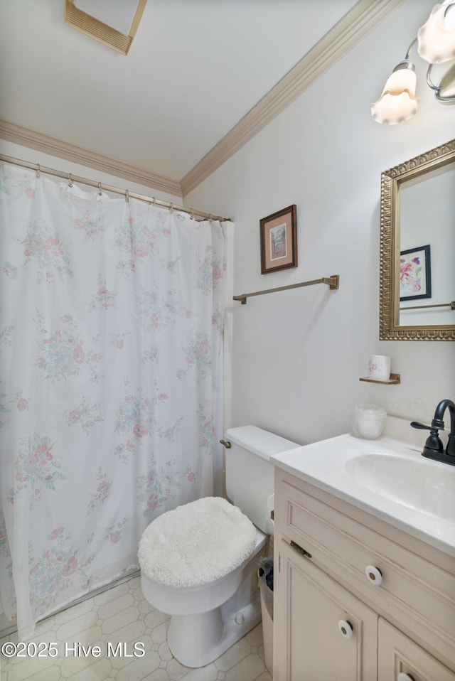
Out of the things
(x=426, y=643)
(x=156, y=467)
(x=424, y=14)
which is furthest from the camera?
(x=156, y=467)

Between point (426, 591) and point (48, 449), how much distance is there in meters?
1.38

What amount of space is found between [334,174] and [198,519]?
1542 mm

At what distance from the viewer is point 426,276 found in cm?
88

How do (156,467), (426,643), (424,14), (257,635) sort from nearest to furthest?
(426,643)
(424,14)
(257,635)
(156,467)

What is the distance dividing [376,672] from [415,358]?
75 centimetres

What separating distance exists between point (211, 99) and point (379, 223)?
1083 millimetres

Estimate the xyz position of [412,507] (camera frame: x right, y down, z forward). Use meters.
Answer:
(0.50, 0.45, 0.75)

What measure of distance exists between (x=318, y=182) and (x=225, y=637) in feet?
6.25

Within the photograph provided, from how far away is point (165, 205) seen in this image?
1521 mm

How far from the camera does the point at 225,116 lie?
4.95 feet

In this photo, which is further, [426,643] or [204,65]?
[204,65]

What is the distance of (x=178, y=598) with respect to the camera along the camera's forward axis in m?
0.95

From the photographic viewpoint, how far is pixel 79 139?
1.68 m

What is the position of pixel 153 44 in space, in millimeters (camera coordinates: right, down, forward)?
(-298, -1198, 1134)

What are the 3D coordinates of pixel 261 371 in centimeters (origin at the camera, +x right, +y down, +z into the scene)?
(18, 16, 149)

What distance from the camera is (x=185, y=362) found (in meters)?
1.62

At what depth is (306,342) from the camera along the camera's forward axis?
124cm

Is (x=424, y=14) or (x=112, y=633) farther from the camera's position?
(x=112, y=633)

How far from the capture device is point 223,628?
1147 millimetres

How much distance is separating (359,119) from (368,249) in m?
0.50

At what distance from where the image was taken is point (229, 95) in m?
1.37

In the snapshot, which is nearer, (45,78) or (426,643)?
(426,643)
